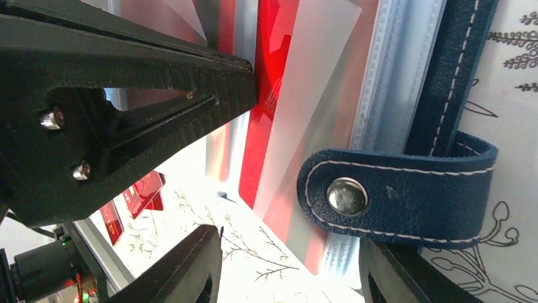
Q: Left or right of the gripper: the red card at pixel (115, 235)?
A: Left, judging by the image.
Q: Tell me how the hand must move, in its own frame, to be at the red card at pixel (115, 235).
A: It's 7.0 inches to the left, 6.3 inches down and 6.4 inches forward.
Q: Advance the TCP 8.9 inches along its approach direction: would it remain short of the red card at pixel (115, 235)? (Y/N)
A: N
